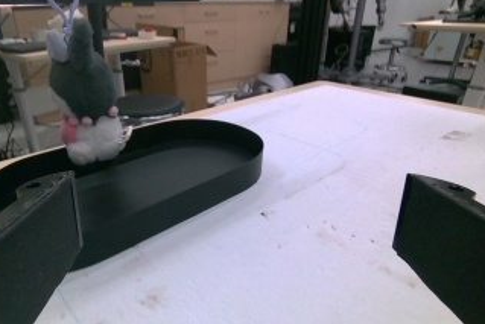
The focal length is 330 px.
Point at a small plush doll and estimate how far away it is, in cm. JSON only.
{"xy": [95, 136], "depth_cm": 30.6}
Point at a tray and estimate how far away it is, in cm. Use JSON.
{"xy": [186, 163], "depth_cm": 38.5}
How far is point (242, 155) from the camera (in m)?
0.40
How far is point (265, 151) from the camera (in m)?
0.41
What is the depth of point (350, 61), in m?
3.32
